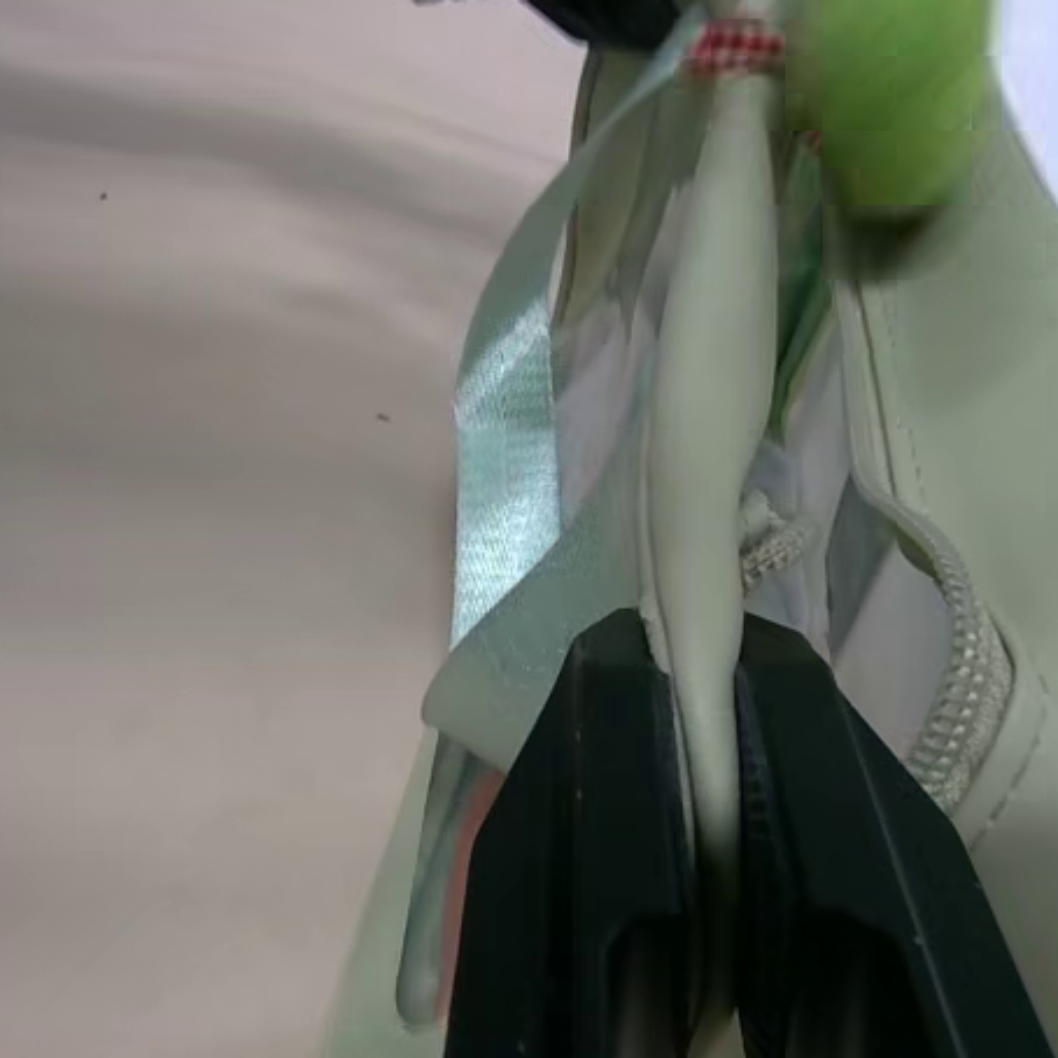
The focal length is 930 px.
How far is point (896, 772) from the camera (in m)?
0.069
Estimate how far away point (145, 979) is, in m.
0.163
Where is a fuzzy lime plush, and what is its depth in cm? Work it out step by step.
Position in the image: (891, 64)
Edges: (795, 99), (986, 99)
Size in pixels = 986 − 795 = 191 px
True size ≈ 2.6 cm
Depth = focal length × true size ÷ size in pixels = 930 × 2.6 ÷ 191 = 12.7 cm
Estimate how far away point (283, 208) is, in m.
0.351
